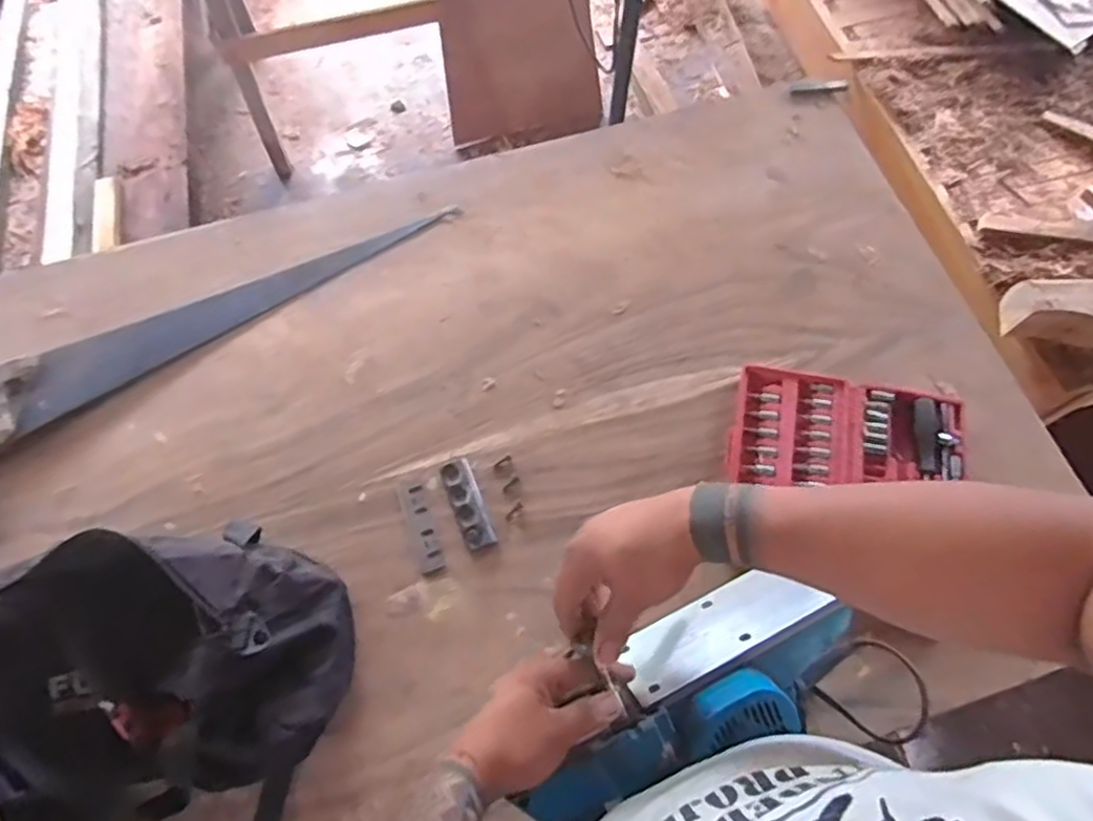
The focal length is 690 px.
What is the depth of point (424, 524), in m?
0.770
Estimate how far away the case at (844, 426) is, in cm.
80.2
